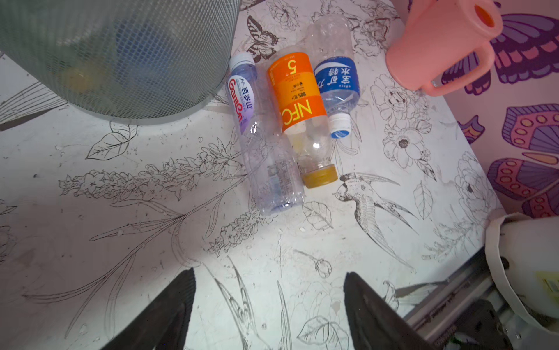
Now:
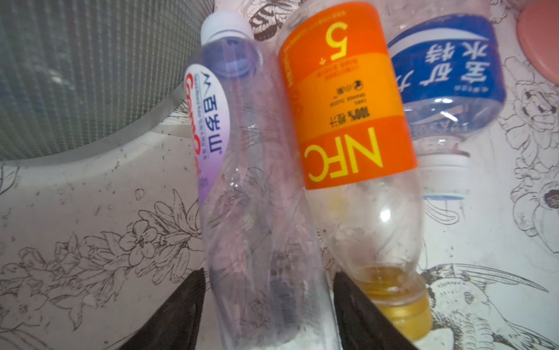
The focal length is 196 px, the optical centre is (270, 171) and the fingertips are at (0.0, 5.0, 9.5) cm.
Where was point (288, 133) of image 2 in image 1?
[275, 105]
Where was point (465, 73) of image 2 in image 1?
[342, 80]
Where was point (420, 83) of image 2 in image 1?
[327, 84]
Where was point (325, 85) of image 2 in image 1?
[289, 84]
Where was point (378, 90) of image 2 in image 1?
[309, 86]
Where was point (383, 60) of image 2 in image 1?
[311, 74]
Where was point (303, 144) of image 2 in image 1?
[281, 109]
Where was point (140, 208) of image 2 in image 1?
[202, 146]
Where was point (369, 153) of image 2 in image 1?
[306, 109]
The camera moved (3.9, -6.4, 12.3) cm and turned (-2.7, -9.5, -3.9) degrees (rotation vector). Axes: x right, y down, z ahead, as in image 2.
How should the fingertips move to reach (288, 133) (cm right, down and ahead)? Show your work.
Same point in image 1: (275, 105)
Lens distortion: small, but non-square pixels can throw off triangulation
Depth ~ 9.9 cm
Right of the camera = (x - centre x) * depth / focal length = (288 - 270) * 9.9 / 196 = 0.9 cm
Down from the camera = (y - centre y) * depth / focal length = (133 - 171) * 9.9 / 196 = -1.9 cm
Offset = (right, down, depth) - fingertips = (0.9, -1.9, 9.9) - (0.0, 5.0, 9.5) = (0.9, -6.9, 0.4) cm
Between the fingers? no
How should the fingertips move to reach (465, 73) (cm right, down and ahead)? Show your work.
Same point in image 1: (342, 80)
Lens distortion: small
Without the rotation = (342, 80) rotated by (2.7, 9.5, 3.9) degrees = (391, 67)
Parallax in x = 391 - 465 = -74 px
Pixels from centre = 391 - 270 = 121 px
Depth = (focal length * move right - pixels from centre * move ahead) / parallax = (196 * 3.9 - 121 * 12.3) / (-74) = (764.4 - 1488.3) / (-74) = -723.9 / (-74) = 9.8 cm
Right of the camera ~ 9.8 cm
Down from the camera ~ -4.6 cm
Offset = (right, down, depth) - fingertips = (9.8, -4.6, 9.8) - (0.0, 5.0, 9.5) = (9.8, -9.6, 0.3) cm
Between the fingers? no
